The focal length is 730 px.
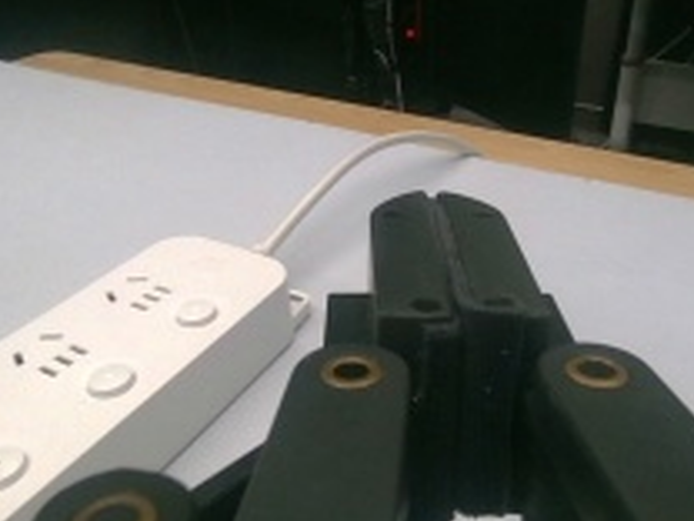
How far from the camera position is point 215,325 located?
10.45 inches

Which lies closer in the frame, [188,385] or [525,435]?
[525,435]

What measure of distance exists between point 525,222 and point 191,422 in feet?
0.733

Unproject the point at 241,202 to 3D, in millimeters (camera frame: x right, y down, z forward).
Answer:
(-61, -34, 422)

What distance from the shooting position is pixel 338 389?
0.229ft

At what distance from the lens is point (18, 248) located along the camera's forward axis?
37.6 centimetres

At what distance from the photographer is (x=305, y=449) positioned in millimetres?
62

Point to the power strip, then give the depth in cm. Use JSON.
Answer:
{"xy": [5, 422], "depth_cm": 22.5}

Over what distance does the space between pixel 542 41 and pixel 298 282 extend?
1.857 metres

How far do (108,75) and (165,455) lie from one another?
21.10 inches

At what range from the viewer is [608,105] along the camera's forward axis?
1.856 m

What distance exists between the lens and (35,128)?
52.5 cm

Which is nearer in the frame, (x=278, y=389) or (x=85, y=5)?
(x=278, y=389)

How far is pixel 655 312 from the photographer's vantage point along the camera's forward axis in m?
0.328

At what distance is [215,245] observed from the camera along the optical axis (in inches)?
12.29

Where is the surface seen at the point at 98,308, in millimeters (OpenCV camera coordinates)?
(-93, 18, 275)

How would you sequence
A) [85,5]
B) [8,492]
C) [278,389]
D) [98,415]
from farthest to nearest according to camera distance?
[85,5] → [278,389] → [98,415] → [8,492]

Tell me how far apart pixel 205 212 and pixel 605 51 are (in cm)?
167.9
